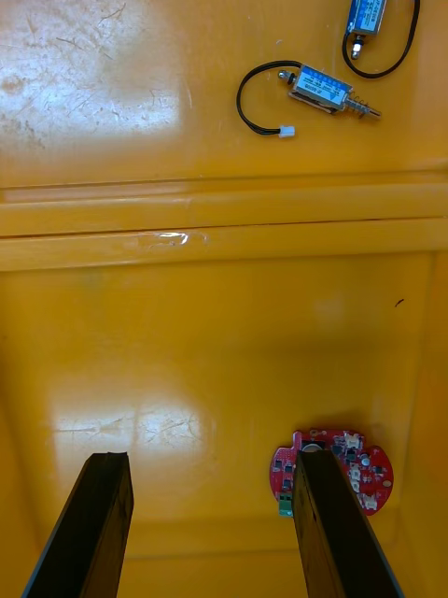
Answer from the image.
Tell me the distance from the camera to point (x=250, y=496). Report lengths in millimeters. Roughly is fine. Don't use digits. two hundred ninety-three millimetres
Tell me the distance from the camera to point (x=130, y=158). Report lengths in millimeters. Roughly is fine. Don't use digits. two hundred sixteen millimetres
Depth estimate for point (x=361, y=91), please. Report lengths in millimeters. Roughly is fine. Don't use digits. two hundred six millimetres
camera distance: point (x=35, y=170) less than point (x=245, y=504)? Return a boolean. true
Which one's nearer, point (x=266, y=451) or point (x=204, y=228)? point (x=204, y=228)
how far away is point (x=245, y=504) from point (x=361, y=91)
Report lengths in millimeters. Roughly is fine. Don't use digits. three hundred five millimetres
